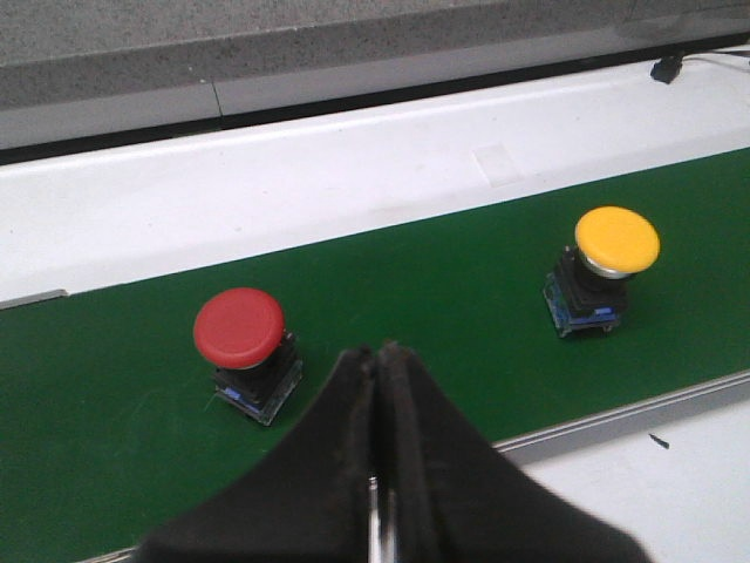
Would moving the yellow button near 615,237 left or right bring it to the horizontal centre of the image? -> left
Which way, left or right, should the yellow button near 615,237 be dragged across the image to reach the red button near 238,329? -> left
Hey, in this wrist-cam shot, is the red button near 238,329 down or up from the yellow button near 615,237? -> down
